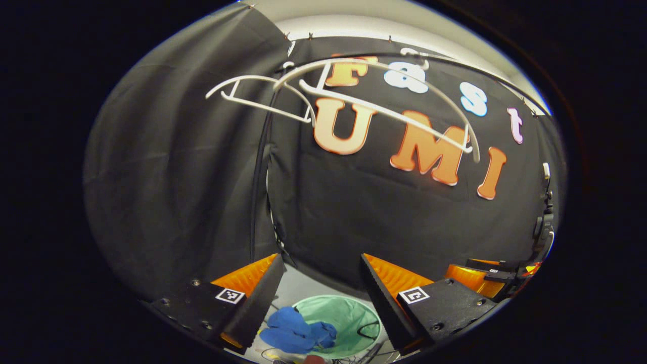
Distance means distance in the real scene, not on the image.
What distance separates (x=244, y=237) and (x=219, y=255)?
8.03 inches

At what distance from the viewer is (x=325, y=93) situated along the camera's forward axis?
17.6 centimetres

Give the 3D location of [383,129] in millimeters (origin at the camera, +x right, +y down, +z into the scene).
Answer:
(273, -281, 650)

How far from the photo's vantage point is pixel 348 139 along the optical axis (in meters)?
0.711

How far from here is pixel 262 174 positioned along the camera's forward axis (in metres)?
0.843

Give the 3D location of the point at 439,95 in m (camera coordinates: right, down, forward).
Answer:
(0.563, -0.487, 0.510)

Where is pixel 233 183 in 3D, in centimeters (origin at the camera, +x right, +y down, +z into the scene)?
(-45.5, -0.7, 72.8)

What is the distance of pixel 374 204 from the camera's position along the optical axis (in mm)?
733

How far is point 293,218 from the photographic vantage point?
0.938 metres

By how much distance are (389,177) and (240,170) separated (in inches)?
28.91

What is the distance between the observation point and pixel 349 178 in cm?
75.8

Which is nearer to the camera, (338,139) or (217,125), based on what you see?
(217,125)

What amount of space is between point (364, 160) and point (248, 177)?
614 mm

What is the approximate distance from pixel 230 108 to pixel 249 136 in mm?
221

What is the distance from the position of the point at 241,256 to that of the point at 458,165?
1.271 m

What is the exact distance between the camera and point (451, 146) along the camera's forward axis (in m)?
0.541

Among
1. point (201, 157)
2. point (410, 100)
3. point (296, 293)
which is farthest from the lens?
point (296, 293)

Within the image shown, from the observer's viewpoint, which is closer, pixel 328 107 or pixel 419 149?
pixel 419 149

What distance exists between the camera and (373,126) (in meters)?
0.666

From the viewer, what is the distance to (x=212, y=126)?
51.0 centimetres

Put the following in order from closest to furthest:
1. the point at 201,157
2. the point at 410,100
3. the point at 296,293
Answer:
1. the point at 201,157
2. the point at 410,100
3. the point at 296,293

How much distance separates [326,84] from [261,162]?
2.095 feet
